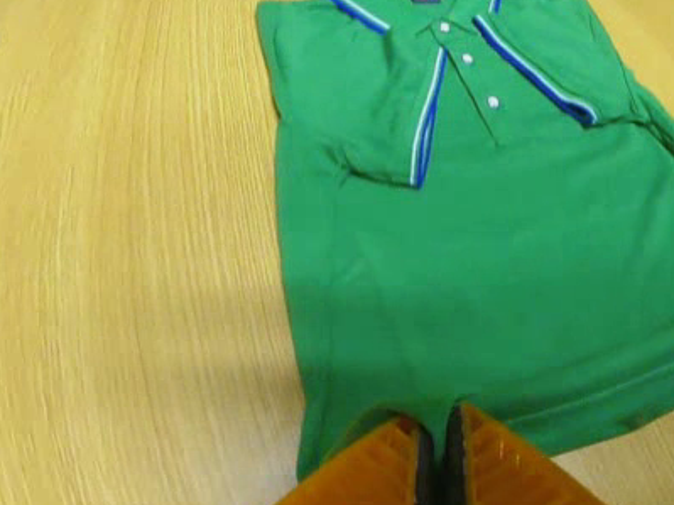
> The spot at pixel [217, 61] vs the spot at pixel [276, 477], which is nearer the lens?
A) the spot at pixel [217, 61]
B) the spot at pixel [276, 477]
B) the spot at pixel [276, 477]
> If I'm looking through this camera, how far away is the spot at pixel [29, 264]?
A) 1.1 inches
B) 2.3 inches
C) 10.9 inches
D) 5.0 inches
C) 10.9 inches
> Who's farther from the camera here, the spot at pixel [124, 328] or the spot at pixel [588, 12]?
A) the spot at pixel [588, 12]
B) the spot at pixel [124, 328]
A) the spot at pixel [588, 12]
